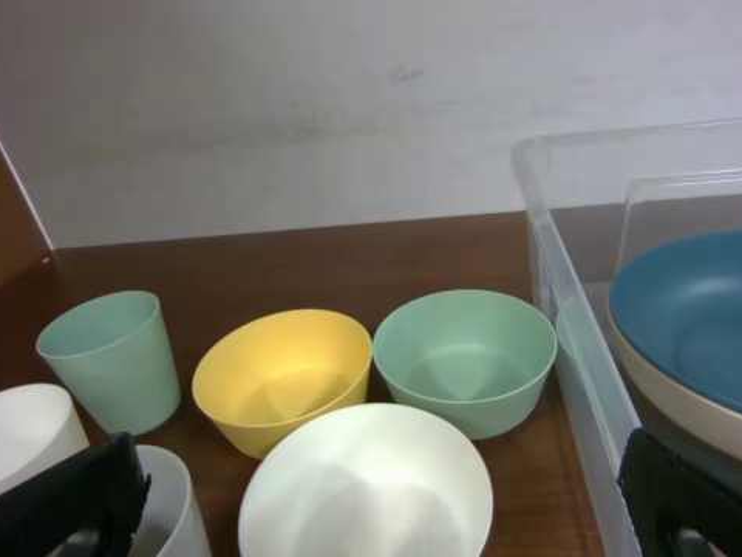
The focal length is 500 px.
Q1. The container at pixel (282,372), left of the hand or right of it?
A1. Left

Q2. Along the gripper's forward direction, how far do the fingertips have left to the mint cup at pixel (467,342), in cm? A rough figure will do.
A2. About 26 cm

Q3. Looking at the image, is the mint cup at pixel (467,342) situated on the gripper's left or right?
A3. Right

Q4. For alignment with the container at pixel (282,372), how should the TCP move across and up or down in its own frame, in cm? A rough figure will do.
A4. Left by 8 cm; down by 16 cm

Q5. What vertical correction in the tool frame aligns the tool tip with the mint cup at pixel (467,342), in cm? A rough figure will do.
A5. Down by 14 cm

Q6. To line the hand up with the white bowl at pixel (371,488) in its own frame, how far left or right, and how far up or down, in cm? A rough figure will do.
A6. Left by 1 cm; down by 16 cm

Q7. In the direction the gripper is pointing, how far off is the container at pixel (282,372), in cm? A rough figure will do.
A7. About 25 cm

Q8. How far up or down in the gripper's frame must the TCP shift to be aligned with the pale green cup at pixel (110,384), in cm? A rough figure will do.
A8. Down by 13 cm

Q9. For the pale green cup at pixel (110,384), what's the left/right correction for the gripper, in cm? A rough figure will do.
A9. Left by 18 cm

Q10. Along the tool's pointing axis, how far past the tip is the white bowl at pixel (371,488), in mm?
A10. About 132 mm

